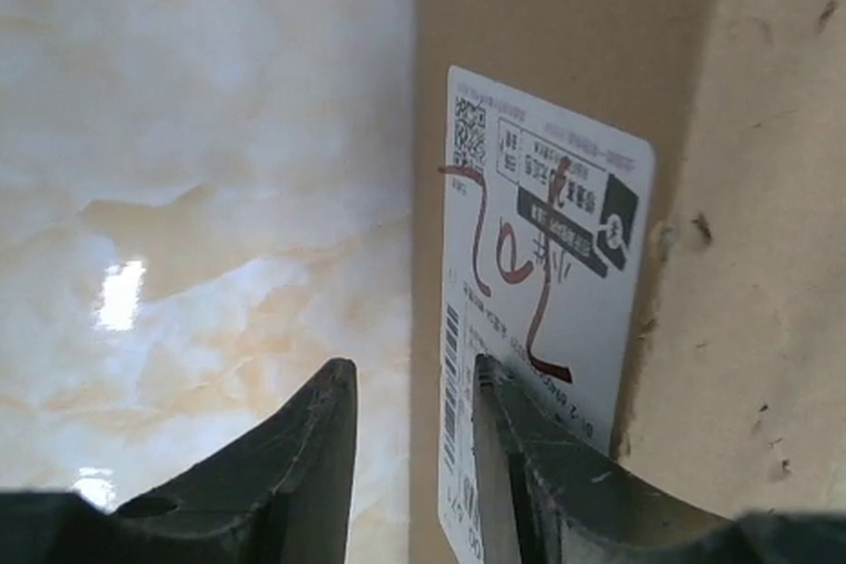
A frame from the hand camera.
the box at pixel (730, 29) left or right of hand:
Right
the white printed label offset from the fingertips along pointing direction:
0.008 m
camera depth of the box at pixel (730, 29):
0.087 m
the white printed label lateral displacement relative to the gripper:
Right by 0.023 m
